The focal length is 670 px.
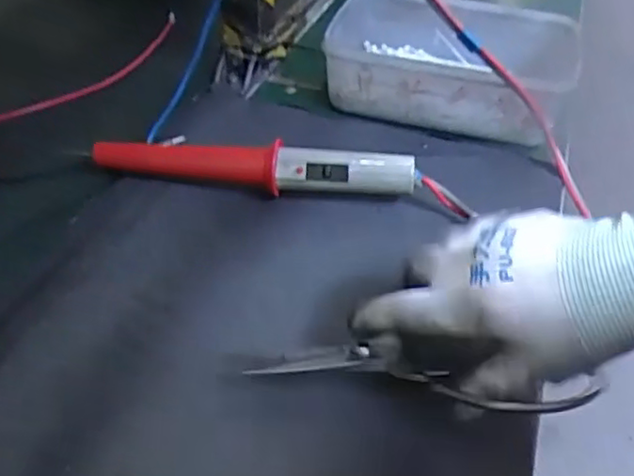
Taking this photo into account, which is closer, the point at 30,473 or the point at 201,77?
the point at 30,473

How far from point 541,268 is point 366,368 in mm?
117

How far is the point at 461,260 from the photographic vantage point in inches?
13.29

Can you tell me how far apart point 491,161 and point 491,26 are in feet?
0.659

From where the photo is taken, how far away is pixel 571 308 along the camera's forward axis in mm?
297

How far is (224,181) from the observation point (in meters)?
0.537

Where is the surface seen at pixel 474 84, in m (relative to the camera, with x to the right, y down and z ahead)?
(0.137, -0.134, 0.580)

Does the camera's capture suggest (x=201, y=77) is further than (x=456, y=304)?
Yes

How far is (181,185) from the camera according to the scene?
1.777 ft

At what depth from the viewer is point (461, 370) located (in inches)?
13.78

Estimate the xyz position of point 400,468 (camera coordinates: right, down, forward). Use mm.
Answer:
(44, 121, 350)

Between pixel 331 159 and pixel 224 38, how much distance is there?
24.3 cm

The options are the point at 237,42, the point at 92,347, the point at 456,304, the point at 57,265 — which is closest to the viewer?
the point at 456,304

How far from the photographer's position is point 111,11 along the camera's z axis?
3.379 ft

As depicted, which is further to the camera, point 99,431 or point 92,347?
point 92,347

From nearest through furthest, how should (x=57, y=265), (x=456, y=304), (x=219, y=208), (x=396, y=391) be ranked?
(x=456, y=304), (x=396, y=391), (x=57, y=265), (x=219, y=208)

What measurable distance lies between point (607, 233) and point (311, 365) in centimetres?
16.9

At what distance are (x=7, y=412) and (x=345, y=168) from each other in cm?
28.3

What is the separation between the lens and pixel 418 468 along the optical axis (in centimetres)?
34.8

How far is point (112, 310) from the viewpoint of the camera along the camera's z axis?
1.452ft

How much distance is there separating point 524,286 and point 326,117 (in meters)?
0.374

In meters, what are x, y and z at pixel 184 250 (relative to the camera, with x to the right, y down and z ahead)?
(-0.094, 0.009, 0.475)

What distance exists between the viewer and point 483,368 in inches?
13.14
